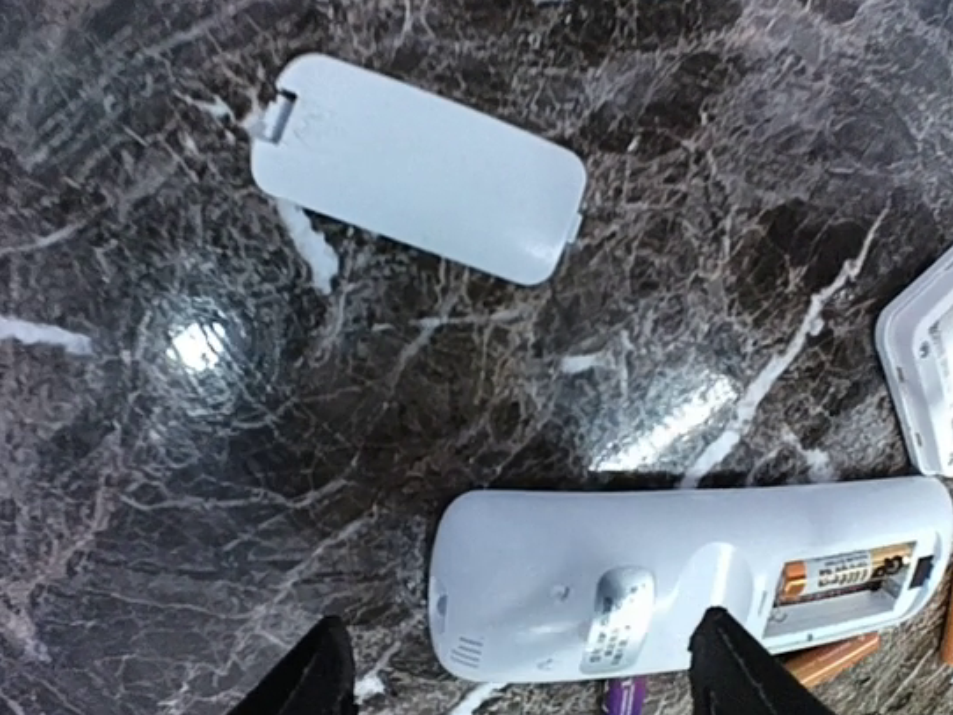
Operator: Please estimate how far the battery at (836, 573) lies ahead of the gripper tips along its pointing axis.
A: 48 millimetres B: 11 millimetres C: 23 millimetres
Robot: C
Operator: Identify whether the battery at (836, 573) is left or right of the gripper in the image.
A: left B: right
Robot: B
